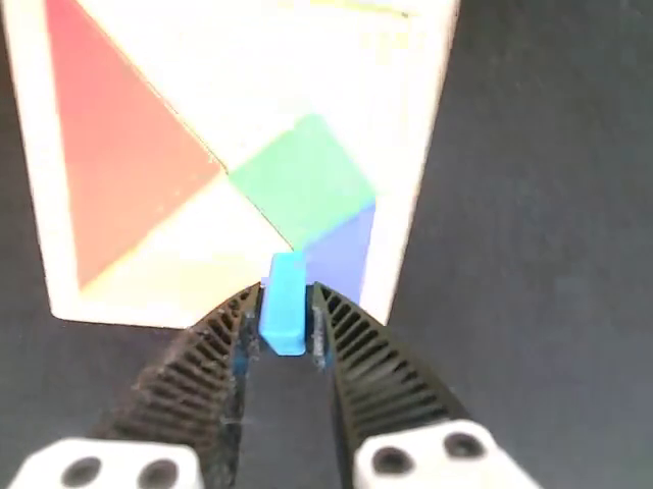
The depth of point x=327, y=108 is 5.8 inches.
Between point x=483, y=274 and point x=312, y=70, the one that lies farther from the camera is point x=483, y=274.
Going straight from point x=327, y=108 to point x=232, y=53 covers 1.3 inches.
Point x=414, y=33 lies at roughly 5.6 inches from the camera.
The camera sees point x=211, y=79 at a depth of 5.5 inches.
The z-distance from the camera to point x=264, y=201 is 6.3 inches.
